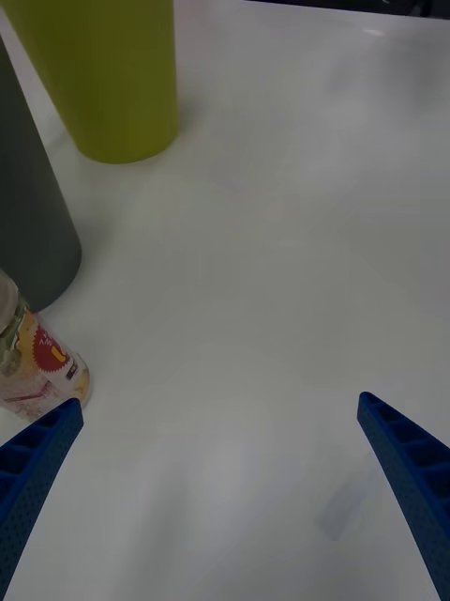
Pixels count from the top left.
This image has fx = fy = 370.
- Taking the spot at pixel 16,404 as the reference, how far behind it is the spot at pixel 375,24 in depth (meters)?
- about 0.416 meters
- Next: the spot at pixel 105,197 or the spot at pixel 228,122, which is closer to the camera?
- the spot at pixel 105,197
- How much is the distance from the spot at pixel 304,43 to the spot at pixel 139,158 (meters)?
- about 0.410 meters
